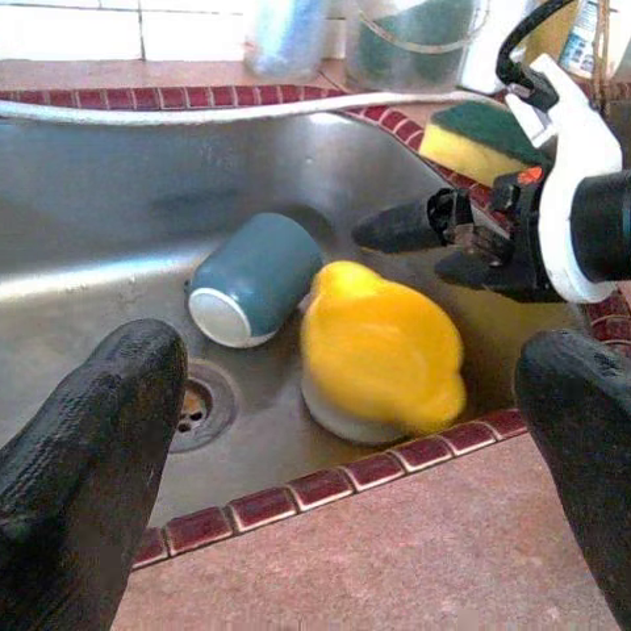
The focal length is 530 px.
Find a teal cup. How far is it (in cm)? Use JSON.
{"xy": [247, 288], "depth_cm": 39.0}
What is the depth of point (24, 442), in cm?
6.5
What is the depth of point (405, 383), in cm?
34.5
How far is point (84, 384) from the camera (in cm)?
7.5
